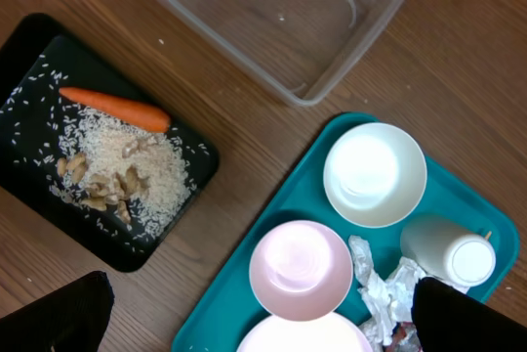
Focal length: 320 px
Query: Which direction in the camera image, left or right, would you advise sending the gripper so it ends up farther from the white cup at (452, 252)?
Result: left
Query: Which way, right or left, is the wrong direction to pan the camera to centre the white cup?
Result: left
